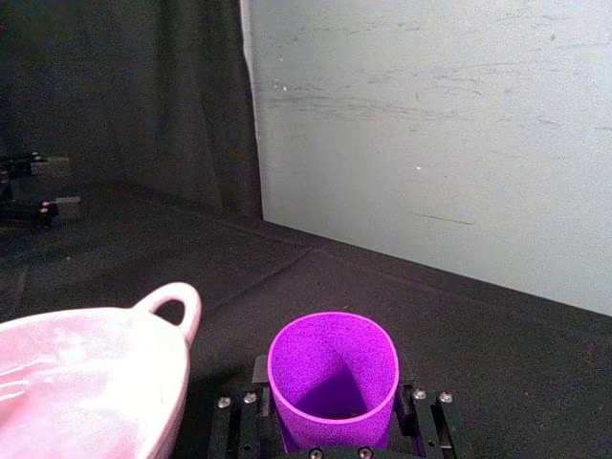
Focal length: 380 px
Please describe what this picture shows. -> A robotic gripper holds a purple cup beside a pale pink dish with a loop handle, with a black cloth beneath them, a grey panel behind, and part of another black mechanical device at the left.
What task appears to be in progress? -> Moving a cup with a gripper
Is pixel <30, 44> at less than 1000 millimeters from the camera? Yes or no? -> yes
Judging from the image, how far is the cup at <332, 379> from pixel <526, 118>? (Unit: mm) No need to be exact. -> around 568 millimeters
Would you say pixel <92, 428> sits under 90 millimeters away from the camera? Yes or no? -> no
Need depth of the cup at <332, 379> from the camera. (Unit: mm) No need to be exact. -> around 170 millimeters
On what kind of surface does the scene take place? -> A black cloth-covered surface
